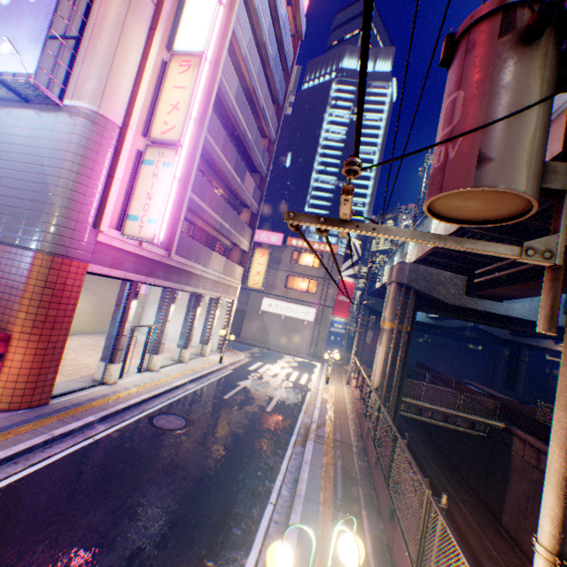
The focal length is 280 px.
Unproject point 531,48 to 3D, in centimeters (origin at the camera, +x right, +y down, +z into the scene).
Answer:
(184, -175, 211)

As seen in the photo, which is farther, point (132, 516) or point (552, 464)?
point (132, 516)

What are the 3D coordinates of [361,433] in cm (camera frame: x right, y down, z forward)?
(324, 627, 1184)

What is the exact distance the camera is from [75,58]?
881 centimetres

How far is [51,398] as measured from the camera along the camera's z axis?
9.09m

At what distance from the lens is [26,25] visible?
8102mm

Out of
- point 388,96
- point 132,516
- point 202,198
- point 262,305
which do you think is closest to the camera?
point 132,516

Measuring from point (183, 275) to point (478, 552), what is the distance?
2171cm

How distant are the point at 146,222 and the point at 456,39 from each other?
944 centimetres

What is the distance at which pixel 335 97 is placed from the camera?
2544 inches

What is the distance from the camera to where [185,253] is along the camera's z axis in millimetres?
14180

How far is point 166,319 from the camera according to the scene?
14.3 m

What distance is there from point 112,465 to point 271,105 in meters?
23.4

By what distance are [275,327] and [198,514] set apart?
26.2m

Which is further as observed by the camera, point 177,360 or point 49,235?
point 177,360

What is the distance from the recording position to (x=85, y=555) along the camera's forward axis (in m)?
4.64

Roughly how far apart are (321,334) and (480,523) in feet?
60.3

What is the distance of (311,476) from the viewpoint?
8.00m

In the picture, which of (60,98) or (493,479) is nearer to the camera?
(60,98)

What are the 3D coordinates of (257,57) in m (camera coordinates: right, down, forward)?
(-1.62, -14.06, 17.61)

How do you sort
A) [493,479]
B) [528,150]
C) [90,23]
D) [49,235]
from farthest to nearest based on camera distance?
[493,479]
[90,23]
[49,235]
[528,150]

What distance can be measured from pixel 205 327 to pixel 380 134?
6095 centimetres

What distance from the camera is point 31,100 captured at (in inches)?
349
